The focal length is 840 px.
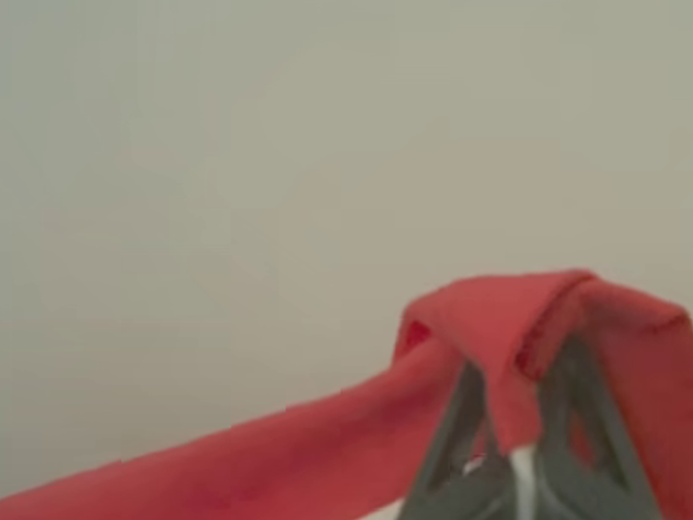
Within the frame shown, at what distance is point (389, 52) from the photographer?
222mm

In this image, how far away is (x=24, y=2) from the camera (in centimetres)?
26.4

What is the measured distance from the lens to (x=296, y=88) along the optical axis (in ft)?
0.775

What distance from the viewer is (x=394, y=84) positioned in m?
0.224

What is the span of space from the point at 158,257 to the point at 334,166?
0.067 metres

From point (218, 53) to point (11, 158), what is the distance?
80 millimetres

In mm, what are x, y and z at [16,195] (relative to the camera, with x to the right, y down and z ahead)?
(-97, -18, 288)

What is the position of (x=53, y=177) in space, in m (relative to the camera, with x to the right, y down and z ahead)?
(-0.083, -0.023, 0.279)

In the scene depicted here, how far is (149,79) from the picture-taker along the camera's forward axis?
0.837ft

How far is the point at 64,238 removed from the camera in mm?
285

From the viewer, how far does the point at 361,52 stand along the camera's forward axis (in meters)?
0.225

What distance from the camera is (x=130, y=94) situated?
0.259 m

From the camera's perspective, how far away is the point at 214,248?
26.3cm

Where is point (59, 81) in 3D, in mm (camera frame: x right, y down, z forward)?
(-78, -49, 268)

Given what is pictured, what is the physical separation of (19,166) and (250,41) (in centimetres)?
8.9
